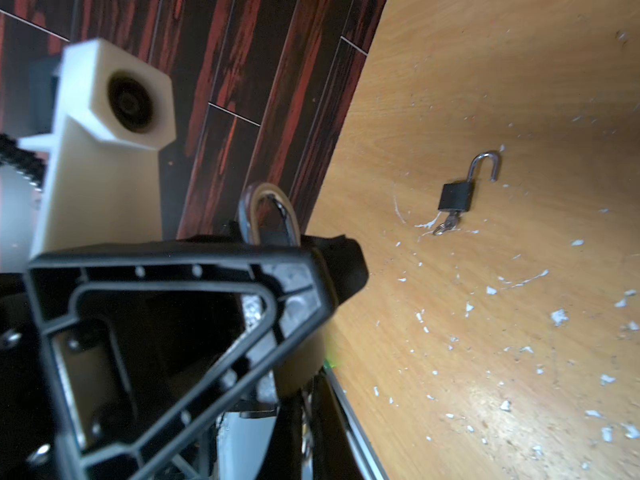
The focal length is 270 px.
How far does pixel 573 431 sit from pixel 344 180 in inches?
16.65

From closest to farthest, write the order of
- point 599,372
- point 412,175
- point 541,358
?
point 599,372 → point 541,358 → point 412,175

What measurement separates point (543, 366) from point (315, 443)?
0.23 meters

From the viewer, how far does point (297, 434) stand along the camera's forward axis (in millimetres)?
70

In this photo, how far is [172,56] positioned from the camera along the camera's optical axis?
0.48 metres

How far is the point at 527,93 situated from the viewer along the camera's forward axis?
0.26 metres

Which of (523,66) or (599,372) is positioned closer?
(599,372)

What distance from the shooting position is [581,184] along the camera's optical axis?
0.704 feet

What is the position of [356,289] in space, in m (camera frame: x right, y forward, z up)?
(0.011, 0.084, -0.014)

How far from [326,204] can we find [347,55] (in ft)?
1.07

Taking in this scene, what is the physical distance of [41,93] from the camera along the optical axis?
0.306 ft

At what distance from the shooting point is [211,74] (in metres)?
0.52

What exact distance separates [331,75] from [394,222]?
40.6cm

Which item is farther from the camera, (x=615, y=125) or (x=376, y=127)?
(x=376, y=127)

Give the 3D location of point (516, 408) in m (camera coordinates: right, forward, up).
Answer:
(0.154, 0.221, -0.124)

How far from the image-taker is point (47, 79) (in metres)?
0.09

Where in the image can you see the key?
[450,222]

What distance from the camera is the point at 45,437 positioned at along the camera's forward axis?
0.246 feet
